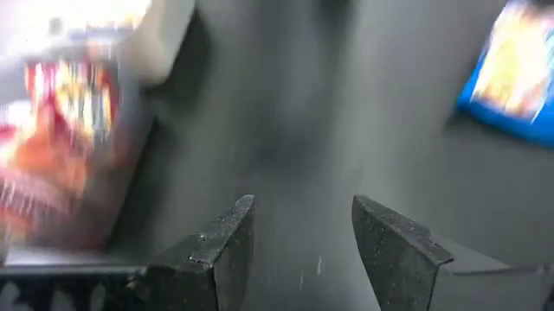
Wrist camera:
Prompt: From the wrist camera, does the blue-and-yellow noodle packet at x=506, y=98 show up left or right of the gripper?
Response: right

Prompt: How much reach is still needed along the approach axis to get level with the blue-and-yellow noodle packet at x=506, y=98? A rough figure will do.
Response: 15 centimeters

